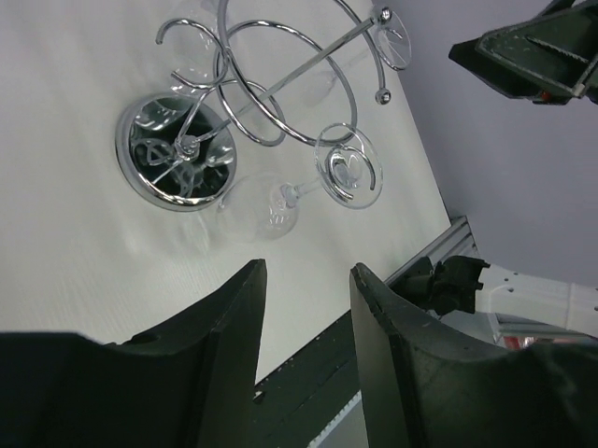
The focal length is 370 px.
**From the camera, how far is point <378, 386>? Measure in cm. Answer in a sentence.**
From the viewpoint of this photo, point <378, 386> is 8.9 centimeters away.

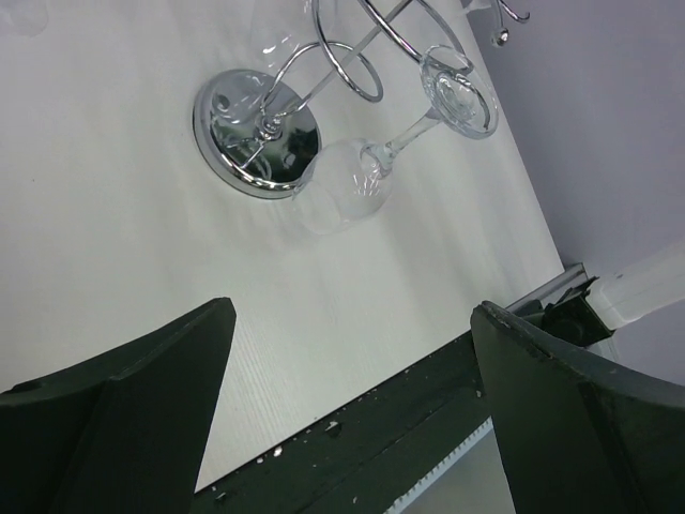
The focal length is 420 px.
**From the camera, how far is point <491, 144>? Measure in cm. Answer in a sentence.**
From the viewpoint of this photo, point <491, 144> is 75.4 centimeters away.

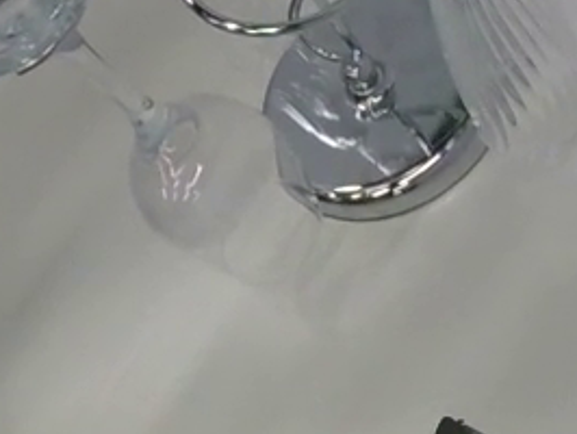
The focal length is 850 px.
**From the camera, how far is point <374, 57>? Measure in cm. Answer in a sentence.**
From the viewpoint of this photo, point <374, 57> is 53.5 centimeters away.

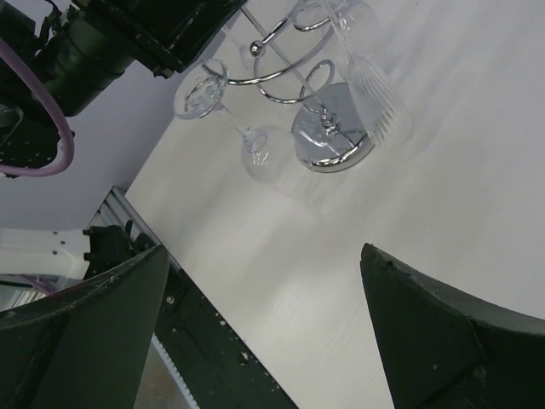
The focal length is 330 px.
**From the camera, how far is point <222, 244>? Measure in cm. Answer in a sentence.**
From the viewpoint of this photo, point <222, 244> is 57.2 centimeters away.

